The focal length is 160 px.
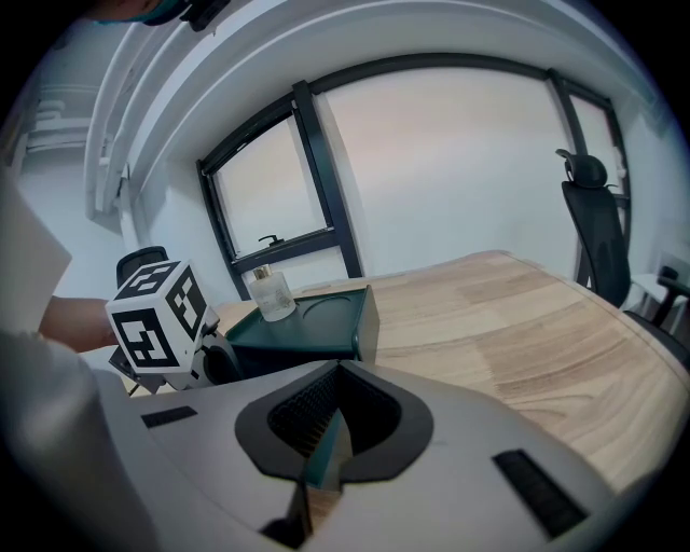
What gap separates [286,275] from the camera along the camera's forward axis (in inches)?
38.79

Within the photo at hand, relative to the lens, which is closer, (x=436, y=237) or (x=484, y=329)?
(x=484, y=329)

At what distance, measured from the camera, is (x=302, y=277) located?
3.167 feet

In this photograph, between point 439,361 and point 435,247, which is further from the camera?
point 435,247

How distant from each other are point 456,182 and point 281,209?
3.060ft

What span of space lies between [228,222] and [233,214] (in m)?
0.086

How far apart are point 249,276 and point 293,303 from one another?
0.954 m

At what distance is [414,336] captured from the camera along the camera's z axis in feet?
0.766

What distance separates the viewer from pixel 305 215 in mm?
846

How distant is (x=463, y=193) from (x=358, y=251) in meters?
0.610

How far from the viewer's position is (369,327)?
0.700 feet

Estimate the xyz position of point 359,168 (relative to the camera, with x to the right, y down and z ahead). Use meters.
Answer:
(0.077, -0.538, 0.717)

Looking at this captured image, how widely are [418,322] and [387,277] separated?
9.61 inches

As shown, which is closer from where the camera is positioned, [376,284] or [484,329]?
[484,329]

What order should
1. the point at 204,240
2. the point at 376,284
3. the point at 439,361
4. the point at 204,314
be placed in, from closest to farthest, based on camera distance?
the point at 204,314 → the point at 439,361 → the point at 376,284 → the point at 204,240

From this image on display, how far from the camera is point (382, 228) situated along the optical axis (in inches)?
31.45

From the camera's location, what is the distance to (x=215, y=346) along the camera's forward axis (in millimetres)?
164

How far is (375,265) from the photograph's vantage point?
34.50 inches

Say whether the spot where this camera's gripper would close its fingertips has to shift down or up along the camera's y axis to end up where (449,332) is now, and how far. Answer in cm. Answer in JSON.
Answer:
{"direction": "down", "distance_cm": 3.1}

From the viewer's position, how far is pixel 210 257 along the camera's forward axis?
2.950ft

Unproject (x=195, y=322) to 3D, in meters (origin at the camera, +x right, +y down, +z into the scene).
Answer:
(-0.135, 0.042, 0.115)

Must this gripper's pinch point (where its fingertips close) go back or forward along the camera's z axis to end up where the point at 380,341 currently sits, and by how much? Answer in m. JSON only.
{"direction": "forward", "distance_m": 0.142}

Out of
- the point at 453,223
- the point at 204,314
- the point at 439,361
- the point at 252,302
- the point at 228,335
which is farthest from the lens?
the point at 453,223

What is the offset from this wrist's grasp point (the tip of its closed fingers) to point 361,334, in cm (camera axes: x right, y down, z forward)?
(2.7, 1.2, 7.0)

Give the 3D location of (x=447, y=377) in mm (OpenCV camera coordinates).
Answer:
(120, 117, 152)

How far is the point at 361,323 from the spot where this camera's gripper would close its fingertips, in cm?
8.4

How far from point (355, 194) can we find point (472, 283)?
66.9 centimetres
